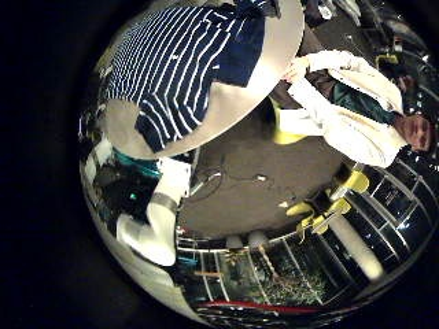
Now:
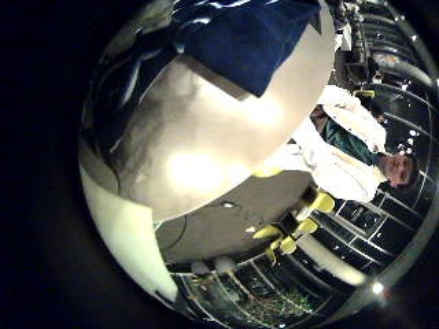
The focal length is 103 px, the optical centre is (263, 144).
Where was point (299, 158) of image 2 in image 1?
[310, 121]
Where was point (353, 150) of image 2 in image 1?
[364, 109]
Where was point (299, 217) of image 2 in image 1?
[333, 196]
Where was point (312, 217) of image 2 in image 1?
[346, 197]
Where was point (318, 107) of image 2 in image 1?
[324, 72]
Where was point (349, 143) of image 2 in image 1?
[360, 103]
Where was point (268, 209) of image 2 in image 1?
[300, 184]
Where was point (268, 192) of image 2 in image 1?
[299, 167]
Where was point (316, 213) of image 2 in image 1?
[350, 193]
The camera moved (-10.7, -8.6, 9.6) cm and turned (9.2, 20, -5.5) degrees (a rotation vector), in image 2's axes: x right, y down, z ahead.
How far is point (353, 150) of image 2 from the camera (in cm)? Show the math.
Match in image 1: (364, 109)
Lens distortion: too large to triangulate
Depth by eye ≈ 40.5 cm
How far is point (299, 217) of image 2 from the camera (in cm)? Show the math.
Match in image 1: (333, 196)
Lens distortion: too large to triangulate
Depth by eye ≈ 267.7 cm
